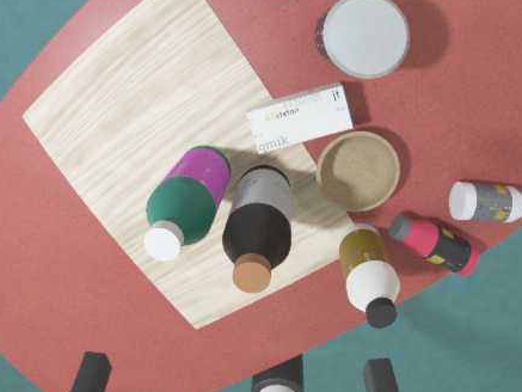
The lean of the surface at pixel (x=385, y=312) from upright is 89°.
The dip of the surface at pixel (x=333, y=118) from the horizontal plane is 0°.
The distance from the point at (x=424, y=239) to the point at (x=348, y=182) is 0.116 metres.
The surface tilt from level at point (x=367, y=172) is 1°.
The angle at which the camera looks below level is 67°.
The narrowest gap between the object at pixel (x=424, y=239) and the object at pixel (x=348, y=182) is 0.036 metres.
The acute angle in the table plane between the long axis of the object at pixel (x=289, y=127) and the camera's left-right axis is 18°.
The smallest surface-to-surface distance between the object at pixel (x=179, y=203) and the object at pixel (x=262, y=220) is 0.012 metres.
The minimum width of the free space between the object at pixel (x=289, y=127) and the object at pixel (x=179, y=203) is 0.044 metres.
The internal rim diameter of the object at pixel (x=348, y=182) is 0.085 metres.
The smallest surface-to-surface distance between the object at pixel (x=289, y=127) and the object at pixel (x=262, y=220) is 0.025 metres.
